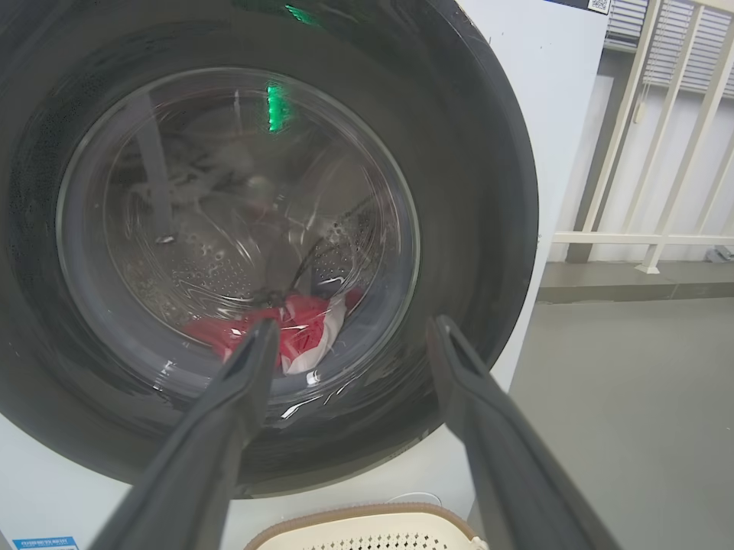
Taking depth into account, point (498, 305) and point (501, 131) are 0.151 m apart.
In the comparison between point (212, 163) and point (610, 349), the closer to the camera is point (212, 163).
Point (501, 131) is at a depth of 0.286 m.
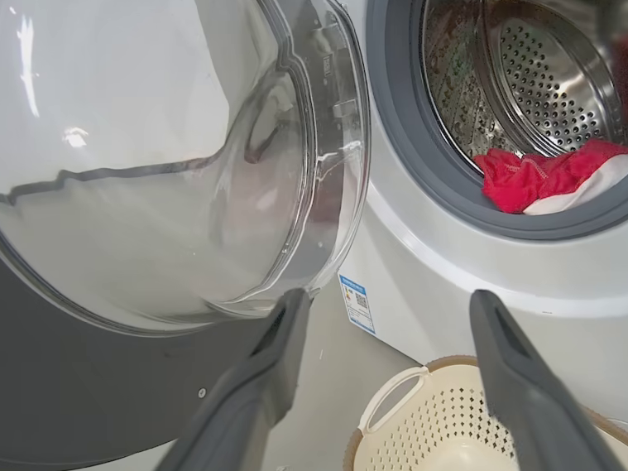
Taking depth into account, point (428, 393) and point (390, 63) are 0.412 m apart.
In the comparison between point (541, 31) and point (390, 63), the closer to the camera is point (390, 63).
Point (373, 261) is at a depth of 0.628 m.
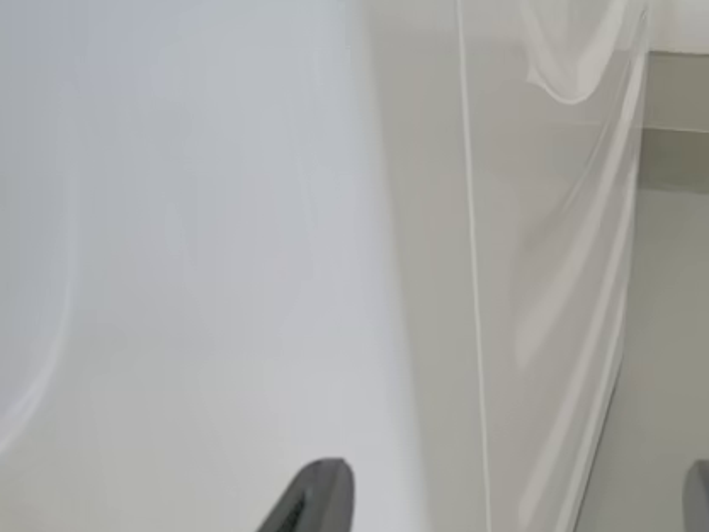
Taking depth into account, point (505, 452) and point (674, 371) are 0.480 m apart.
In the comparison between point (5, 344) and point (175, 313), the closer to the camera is point (175, 313).
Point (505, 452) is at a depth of 0.313 m.
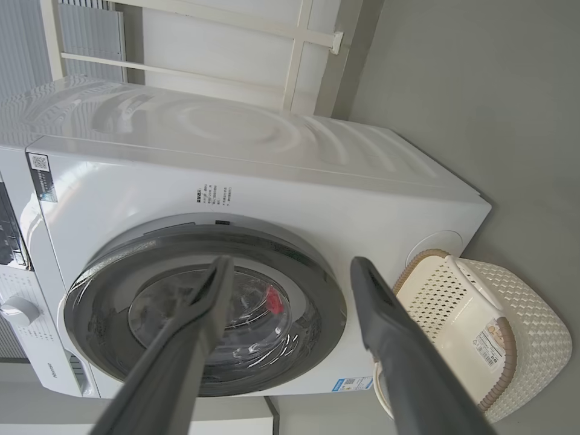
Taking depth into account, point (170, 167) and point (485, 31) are 0.680 m apart.
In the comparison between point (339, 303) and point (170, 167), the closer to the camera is point (170, 167).
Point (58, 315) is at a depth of 0.496 m.
